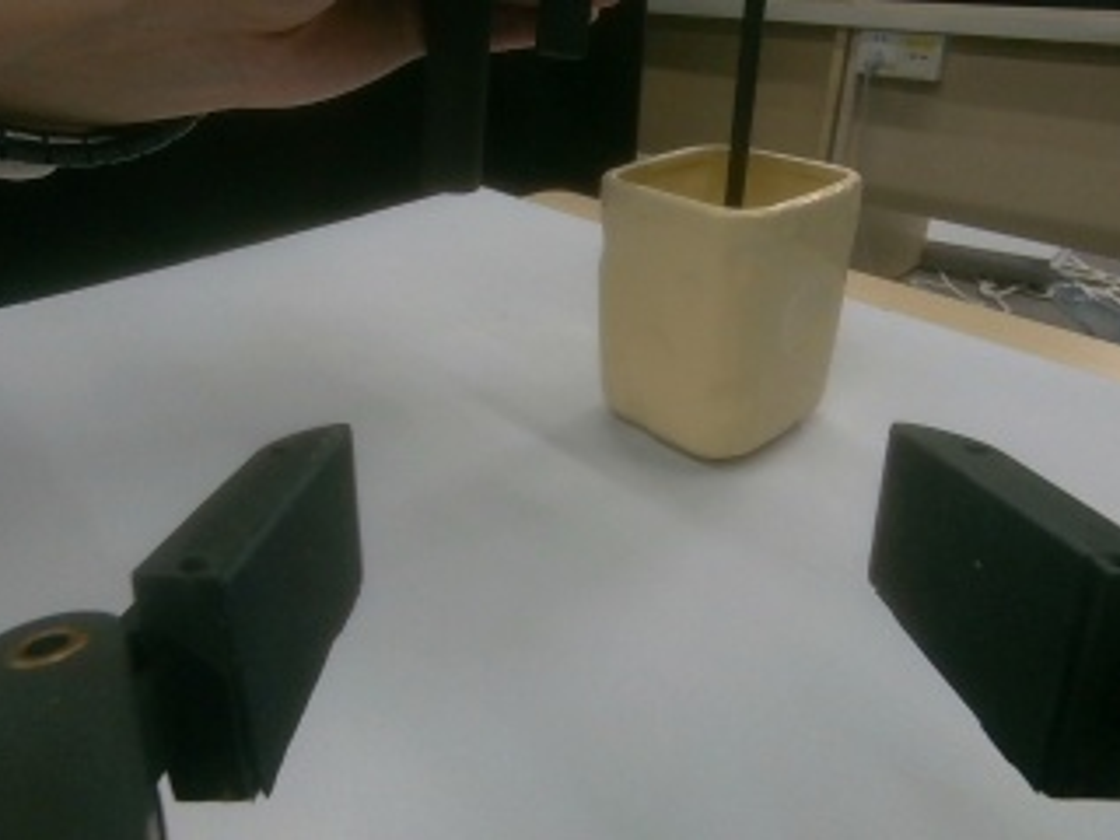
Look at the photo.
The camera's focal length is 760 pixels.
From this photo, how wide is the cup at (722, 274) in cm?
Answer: around 9.8 centimeters
